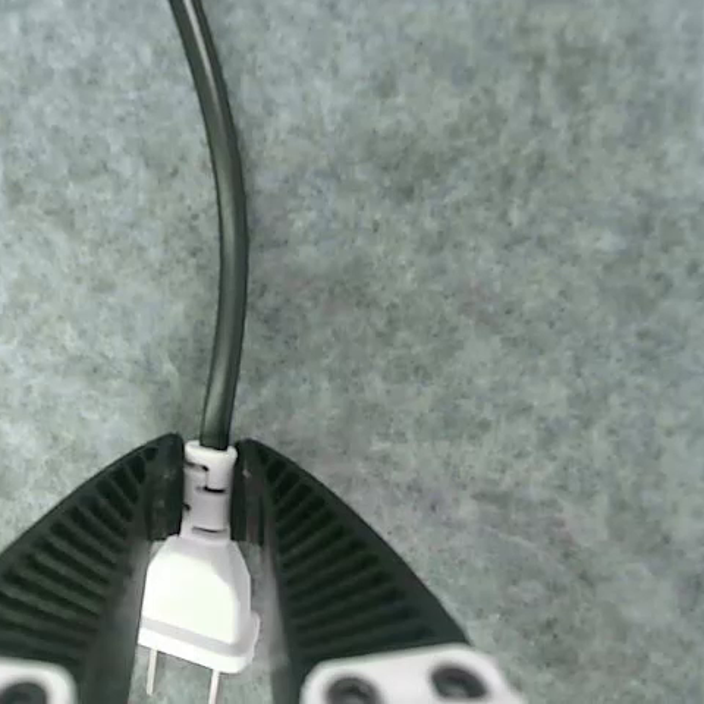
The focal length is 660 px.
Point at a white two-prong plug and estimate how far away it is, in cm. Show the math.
Location: (200, 619)
Opposite edges: (194, 662), (223, 450)
Size in the image = √((223 − 194)² + (662 − 450)²) = 214 px
Actual size ≈ 4.1 cm
Distance from the camera = focal length × actual size / size in the image = 660 × 4.1 / 214 = 12.6 cm
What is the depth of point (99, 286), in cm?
12.0
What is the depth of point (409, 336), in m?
0.12
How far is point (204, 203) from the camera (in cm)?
11.7
